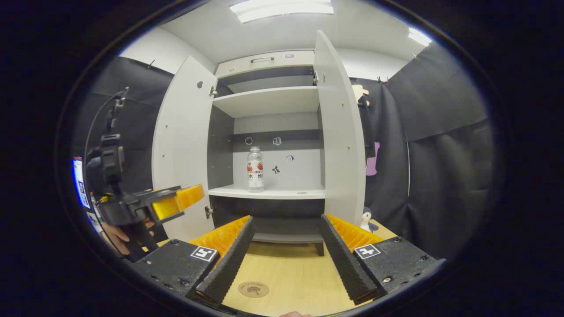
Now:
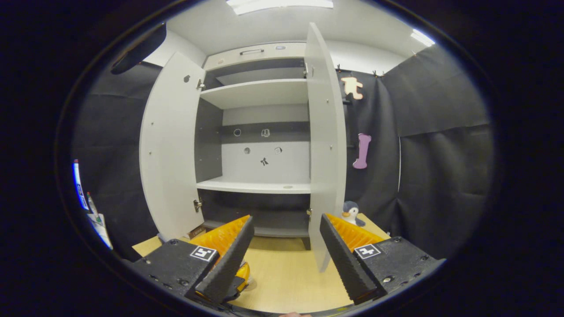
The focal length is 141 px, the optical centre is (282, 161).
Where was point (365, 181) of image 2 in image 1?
[375, 188]
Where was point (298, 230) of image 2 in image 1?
[311, 236]
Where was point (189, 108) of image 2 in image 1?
[202, 114]
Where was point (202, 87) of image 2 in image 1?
[215, 94]
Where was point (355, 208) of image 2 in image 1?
[368, 213]
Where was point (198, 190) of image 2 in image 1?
[210, 196]
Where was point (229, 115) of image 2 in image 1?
[240, 123]
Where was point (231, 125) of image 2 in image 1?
[242, 134]
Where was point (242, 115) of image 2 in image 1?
[253, 123]
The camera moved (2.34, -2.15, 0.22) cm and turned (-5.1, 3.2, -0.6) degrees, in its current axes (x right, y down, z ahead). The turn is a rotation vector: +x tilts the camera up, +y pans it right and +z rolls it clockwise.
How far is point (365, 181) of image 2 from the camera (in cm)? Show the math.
Match in image 1: (375, 188)
Lens distortion: too large to triangulate
Depth by eye ≈ 99.5 cm
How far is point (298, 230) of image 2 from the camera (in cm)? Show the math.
Match in image 1: (311, 236)
Lens distortion: too large to triangulate
Depth by eye ≈ 56.0 cm
